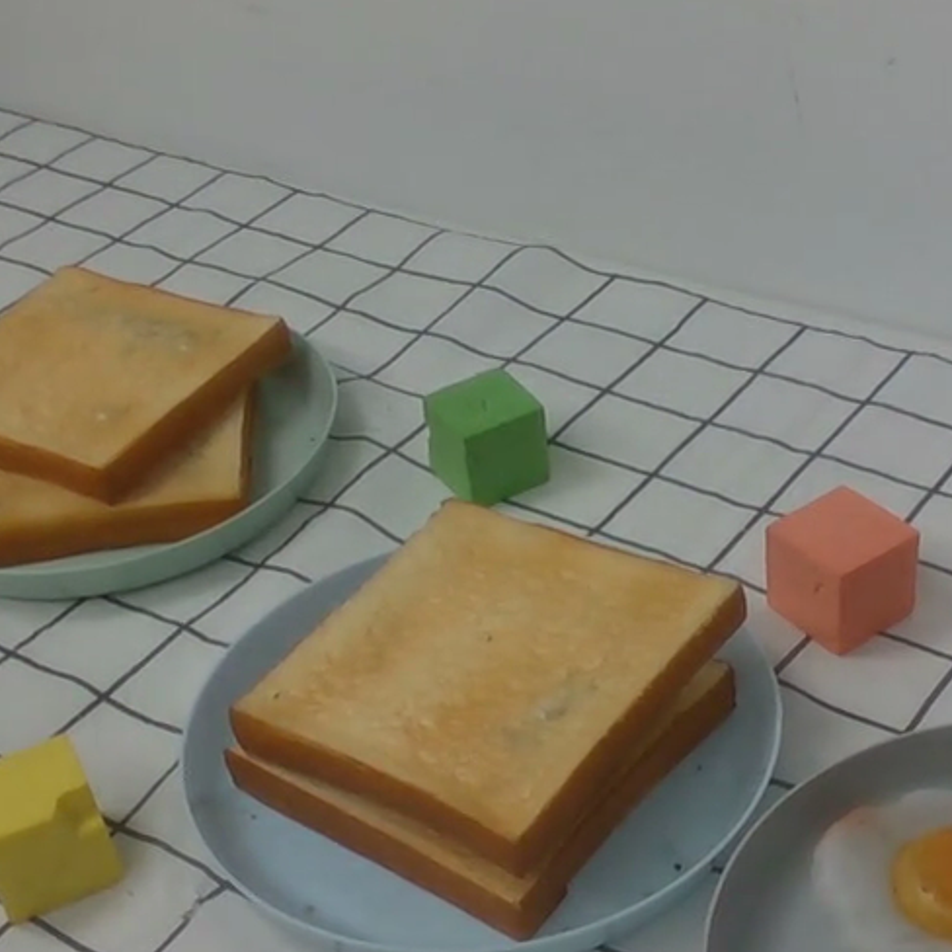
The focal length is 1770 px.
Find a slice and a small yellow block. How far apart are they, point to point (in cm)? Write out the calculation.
Slice: at (67, 398), depth: about 68.9 cm
Small yellow block: at (49, 857), depth: about 52.0 cm
Offset across the image: about 15.9 cm
Depth offset = 68.9 - 52.0 = 16.9 cm
Distance = sqrt(offset across the image^2 + depth offset^2) = sqrt(15.9^2 + 16.9^2) = 23.2 cm
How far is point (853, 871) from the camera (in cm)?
49.6
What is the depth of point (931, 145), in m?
0.672
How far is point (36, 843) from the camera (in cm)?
51.5
